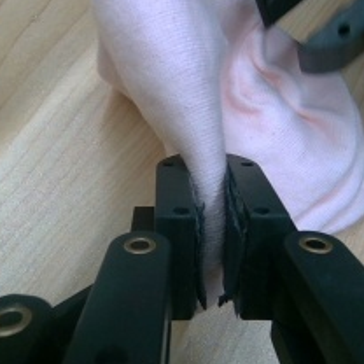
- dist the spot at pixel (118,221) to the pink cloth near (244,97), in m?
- It comes to 0.053 m.
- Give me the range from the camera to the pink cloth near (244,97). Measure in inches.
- 4.5 in, roughly.
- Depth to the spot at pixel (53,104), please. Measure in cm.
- 13.3 cm.
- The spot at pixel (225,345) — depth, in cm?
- That's 10.2 cm.
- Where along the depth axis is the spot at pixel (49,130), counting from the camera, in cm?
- Close to 12.7 cm.
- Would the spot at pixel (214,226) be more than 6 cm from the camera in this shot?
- Yep
